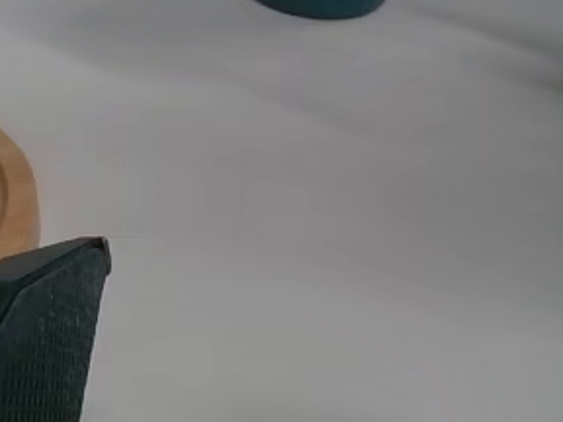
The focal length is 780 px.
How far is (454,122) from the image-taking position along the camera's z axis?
31.3cm

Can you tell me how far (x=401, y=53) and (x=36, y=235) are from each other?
193mm

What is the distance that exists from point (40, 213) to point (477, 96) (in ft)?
0.620

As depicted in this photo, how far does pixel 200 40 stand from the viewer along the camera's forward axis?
0.342 m

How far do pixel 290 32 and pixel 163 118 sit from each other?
93 mm

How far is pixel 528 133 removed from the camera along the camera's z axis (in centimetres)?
31.1

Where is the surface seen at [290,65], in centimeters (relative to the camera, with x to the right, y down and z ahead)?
(0.4, -6.3, 33.3)

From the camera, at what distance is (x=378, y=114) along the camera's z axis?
31.0 cm

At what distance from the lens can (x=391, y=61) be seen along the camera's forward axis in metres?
0.344

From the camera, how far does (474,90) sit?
13.07 inches

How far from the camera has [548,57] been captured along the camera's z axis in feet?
1.189

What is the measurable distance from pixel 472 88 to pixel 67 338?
0.276m

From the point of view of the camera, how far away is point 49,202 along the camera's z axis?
25.0 centimetres

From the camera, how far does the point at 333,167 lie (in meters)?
0.280

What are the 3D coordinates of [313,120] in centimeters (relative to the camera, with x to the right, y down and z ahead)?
(1.3, -3.5, 30.1)

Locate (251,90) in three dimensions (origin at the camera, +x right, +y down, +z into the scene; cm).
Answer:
(-1.2, -4.9, 31.3)
